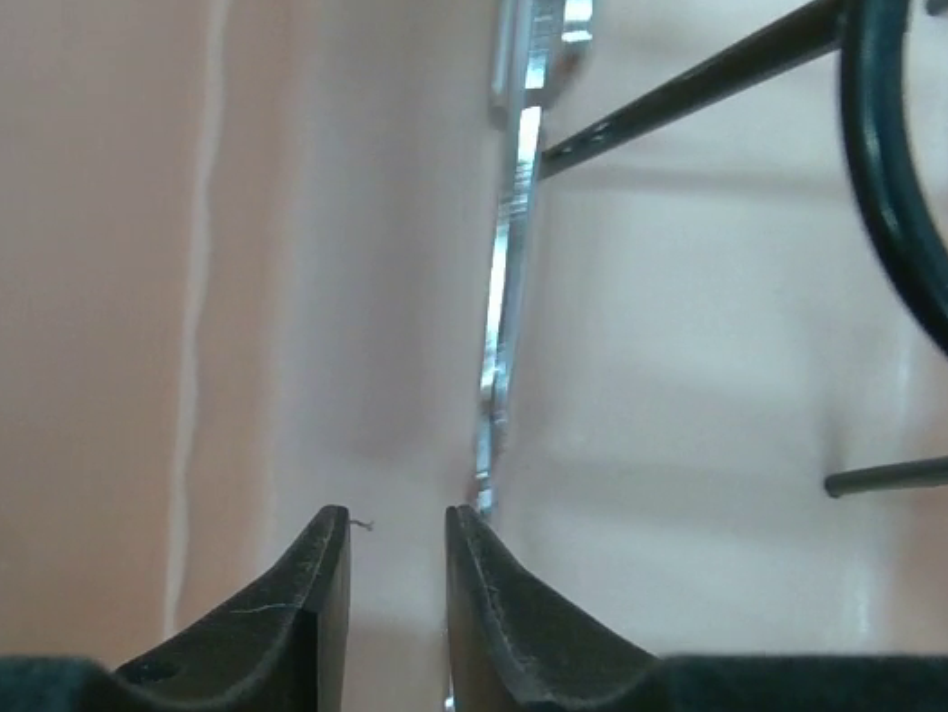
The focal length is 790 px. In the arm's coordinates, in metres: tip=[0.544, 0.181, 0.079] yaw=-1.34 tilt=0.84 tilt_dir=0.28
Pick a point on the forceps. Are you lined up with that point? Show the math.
Forceps: at (510, 264)
Going straight down, the gripper lands at: (412, 485)
Error right in the picture ≈ 0.025 m
Error up in the picture ≈ 0.057 m
Picture right, in the arm's axes = (cos(yaw), sin(yaw)) = (cos(-1.34), sin(-1.34)) = (0.229, -0.973)
Picture up, in the arm's axes = (-sin(yaw), cos(yaw)) = (0.973, 0.229)
Move = error right · picture right + error up · picture up = 0.025 · (0.229, -0.973) + 0.057 · (0.973, 0.229) = (0.061, -0.011) m
Goal = tip + move = (0.544, 0.181) + (0.061, -0.011) = (0.605, 0.170) m
Length of the move = √(0.061² + (-0.011)²) = 0.062 m
Lined up (within 0.02 m)? 0.062 ≥ 0.02, so no
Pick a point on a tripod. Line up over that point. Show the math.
Tripod: at (867, 138)
Going straight down, the gripper lands at: (412, 485)
Error right in the picture ≈ 0.051 m
Error up in the picture ≈ 0.049 m
Picture right, in the arm's axes = (cos(yaw), sin(yaw)) = (cos(-1.34), sin(-1.34)) = (0.229, -0.973)
Picture up, in the arm's axes = (-sin(yaw), cos(yaw)) = (0.973, 0.229)
Move = error right · picture right + error up · picture up = 0.051 · (0.229, -0.973) + 0.049 · (0.973, 0.229) = (0.059, -0.038) m
Goal = tip + move = (0.544, 0.181) + (0.059, -0.038) = (0.603, 0.143) m
Length of the move = √(0.059² + (-0.038)²) = 0.070 m
Already lined up (within 0.02 m)? 0.070 ≥ 0.02, so no
